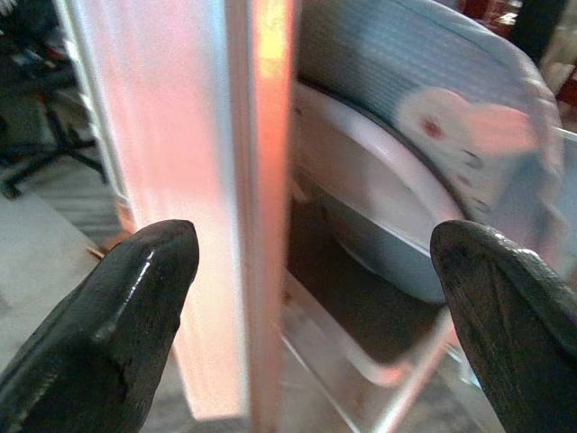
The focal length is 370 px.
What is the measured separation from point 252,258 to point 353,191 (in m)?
0.186

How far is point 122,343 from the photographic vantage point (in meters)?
0.060

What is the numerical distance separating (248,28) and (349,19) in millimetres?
150

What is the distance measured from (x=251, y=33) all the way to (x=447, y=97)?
0.142 meters

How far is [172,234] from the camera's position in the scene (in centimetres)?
8.5

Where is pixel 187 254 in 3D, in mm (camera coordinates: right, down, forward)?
(-25, 10, 91)

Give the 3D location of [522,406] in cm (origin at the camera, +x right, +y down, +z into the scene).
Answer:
(4.2, 3.5, 6.5)

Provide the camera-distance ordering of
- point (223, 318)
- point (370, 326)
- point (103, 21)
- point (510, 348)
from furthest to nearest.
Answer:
point (370, 326) → point (223, 318) → point (103, 21) → point (510, 348)

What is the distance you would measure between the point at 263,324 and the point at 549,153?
0.264m

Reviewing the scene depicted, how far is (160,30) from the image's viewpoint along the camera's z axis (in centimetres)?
20.1

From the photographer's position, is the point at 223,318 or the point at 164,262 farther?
the point at 223,318

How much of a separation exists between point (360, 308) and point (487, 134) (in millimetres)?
373

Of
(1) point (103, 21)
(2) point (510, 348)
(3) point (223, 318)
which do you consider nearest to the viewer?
(2) point (510, 348)

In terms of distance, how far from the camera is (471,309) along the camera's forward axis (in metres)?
0.081

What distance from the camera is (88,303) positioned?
6.1 cm

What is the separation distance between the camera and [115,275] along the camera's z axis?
0.067m

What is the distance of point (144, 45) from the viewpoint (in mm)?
205

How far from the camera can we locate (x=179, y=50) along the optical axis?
0.687 feet

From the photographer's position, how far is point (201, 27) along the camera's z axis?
0.659 ft

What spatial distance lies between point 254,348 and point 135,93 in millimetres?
268

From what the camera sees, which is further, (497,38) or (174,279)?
(497,38)

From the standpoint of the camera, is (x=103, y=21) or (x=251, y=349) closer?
(x=103, y=21)

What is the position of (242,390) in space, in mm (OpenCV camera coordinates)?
(-57, 220, 453)
